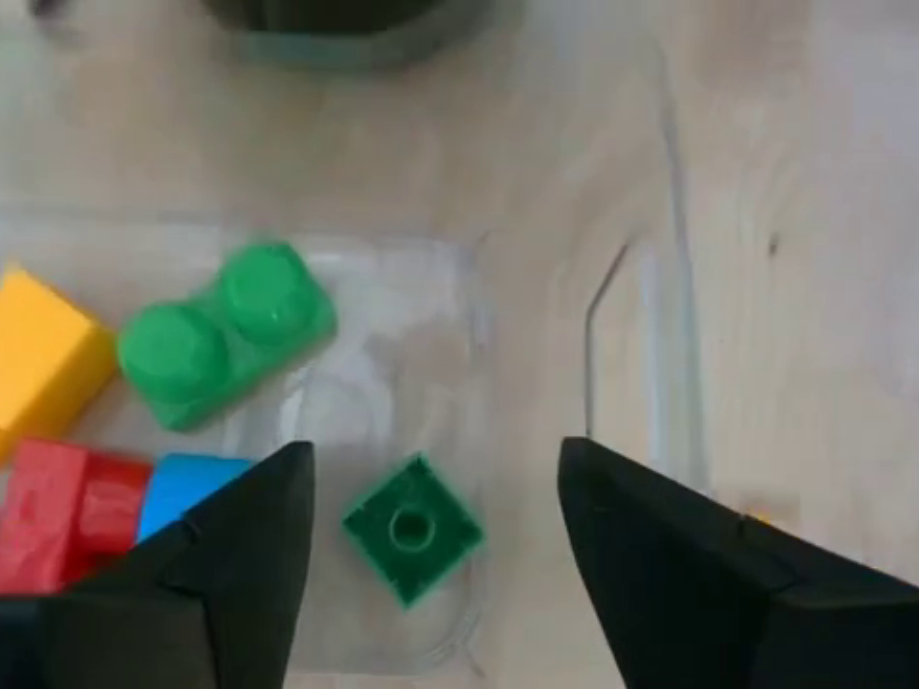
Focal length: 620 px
Prompt: Right or left — which way should the gripper go to line up with the red brick near 56,517?
Response: left

Prompt: Tell me: which way should the gripper move sideways to avoid the yellow brick near 10,368, left or right?
Response: right

Prompt: In image coordinates, must the red brick near 56,517 move up or down to reach the yellow brick near 10,368?
Response: up

